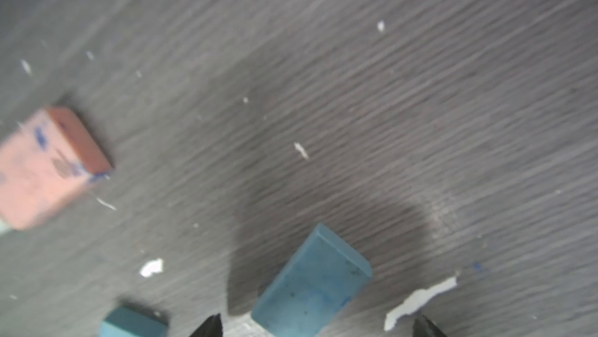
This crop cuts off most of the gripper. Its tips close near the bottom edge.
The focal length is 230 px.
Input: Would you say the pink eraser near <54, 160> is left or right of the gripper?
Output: Left.
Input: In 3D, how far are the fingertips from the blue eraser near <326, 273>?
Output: 28 mm.
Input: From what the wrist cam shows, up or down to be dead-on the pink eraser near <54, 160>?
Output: Up.
